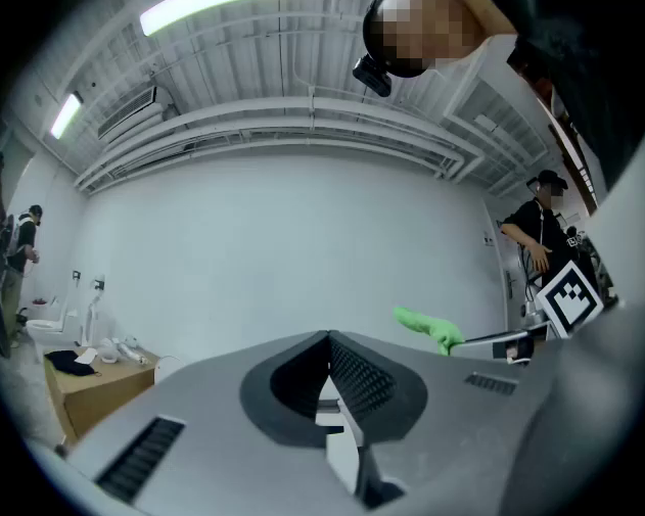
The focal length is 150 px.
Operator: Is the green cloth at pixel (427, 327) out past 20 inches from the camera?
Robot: no
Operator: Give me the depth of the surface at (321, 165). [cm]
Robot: 131.5 centimeters
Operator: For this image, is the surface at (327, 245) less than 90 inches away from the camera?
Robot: yes
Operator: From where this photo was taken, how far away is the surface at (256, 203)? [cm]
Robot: 114.8 centimeters
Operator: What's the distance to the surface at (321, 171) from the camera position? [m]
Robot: 1.291 meters
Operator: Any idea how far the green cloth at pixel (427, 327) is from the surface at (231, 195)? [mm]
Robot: 1493 millimeters
